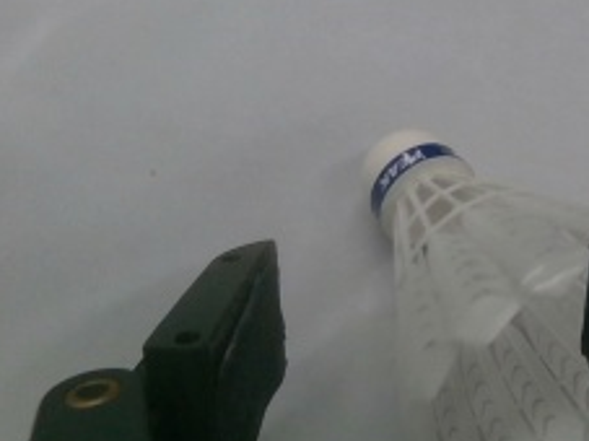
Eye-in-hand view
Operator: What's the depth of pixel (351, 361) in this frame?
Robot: 5 inches or so.
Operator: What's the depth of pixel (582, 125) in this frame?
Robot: 7 inches or so.
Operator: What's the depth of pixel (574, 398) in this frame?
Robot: 5 inches or so.
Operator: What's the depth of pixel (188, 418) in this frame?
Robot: 3 inches or so.
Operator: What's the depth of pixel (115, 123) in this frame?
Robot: 7 inches or so.
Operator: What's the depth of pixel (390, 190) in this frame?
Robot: 5 inches or so.
